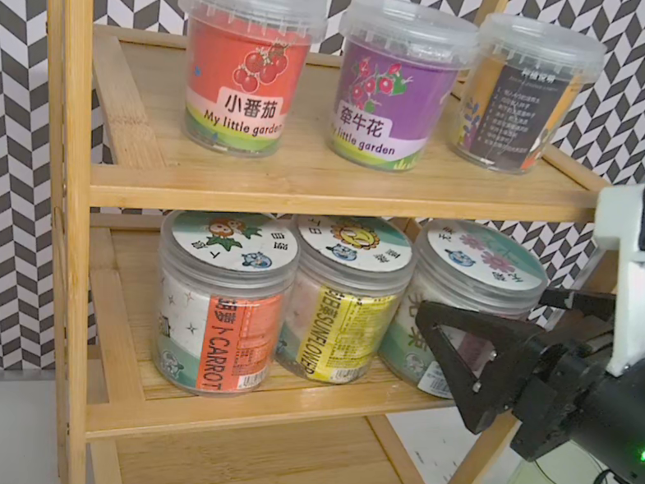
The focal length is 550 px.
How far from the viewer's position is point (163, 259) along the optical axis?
0.308m

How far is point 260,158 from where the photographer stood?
283 millimetres

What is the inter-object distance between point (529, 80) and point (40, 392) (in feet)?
2.000

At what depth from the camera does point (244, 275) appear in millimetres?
298

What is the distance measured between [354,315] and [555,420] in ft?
0.383

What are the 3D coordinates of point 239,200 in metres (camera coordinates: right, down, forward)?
(-0.037, -0.016, 0.247)

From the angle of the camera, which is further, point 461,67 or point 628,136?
point 628,136

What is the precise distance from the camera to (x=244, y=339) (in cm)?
32.0

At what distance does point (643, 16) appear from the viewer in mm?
779

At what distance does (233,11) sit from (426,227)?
0.689 feet

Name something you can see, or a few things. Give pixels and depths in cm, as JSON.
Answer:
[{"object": "seed container", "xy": [472, 265], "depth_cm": 38.5}]

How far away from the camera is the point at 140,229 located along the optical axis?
1.473 feet

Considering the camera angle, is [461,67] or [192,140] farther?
[461,67]

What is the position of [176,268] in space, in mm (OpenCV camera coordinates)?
(-81, 14, 300)

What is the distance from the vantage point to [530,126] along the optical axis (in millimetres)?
348

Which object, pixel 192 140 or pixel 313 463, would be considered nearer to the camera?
pixel 192 140

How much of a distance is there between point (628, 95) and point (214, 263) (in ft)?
2.339

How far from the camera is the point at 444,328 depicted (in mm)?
371
